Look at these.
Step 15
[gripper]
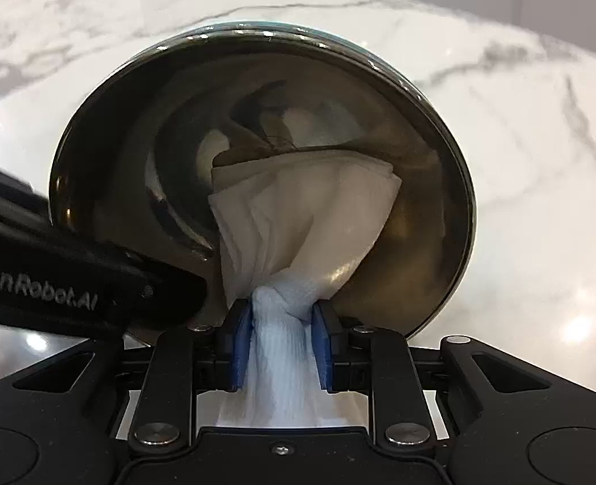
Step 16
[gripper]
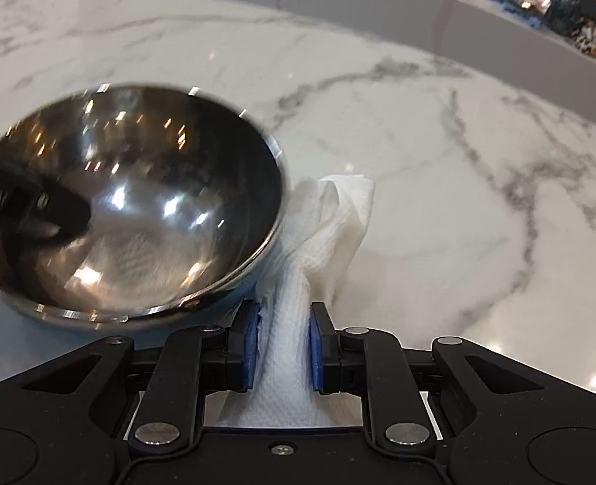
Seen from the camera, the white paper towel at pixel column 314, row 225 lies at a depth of 159mm.
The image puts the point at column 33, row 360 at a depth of 161mm.
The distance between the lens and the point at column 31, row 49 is 331mm.
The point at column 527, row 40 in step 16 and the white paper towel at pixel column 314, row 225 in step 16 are 1346mm apart.
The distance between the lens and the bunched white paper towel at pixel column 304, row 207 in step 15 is 124mm.
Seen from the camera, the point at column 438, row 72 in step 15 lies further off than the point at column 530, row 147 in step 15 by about 51mm.
